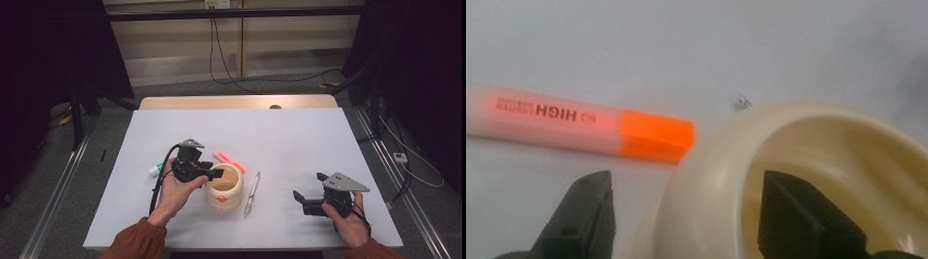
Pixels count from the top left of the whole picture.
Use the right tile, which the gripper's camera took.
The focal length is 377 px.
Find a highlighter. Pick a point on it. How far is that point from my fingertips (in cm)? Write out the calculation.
Where the fingertips would meet: pixel (683, 202), depth: about 11.4 cm
Highlighter: pixel (570, 125), depth: about 18.1 cm
Ahead = object depth - fingertip depth = 18.1 - 11.4 = 6.7 cm
Right of the fingertips: about -4.9 cm
Down from the fingertips: about -3.3 cm
Distance = sqrt(ahead^2 + right^2 + down^2) = sqrt(6.7^2 + (-4.9)^2 + (-3.3)^2) = 8.9 cm
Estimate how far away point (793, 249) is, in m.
0.08
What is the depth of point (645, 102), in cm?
21.7
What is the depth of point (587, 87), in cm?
21.0
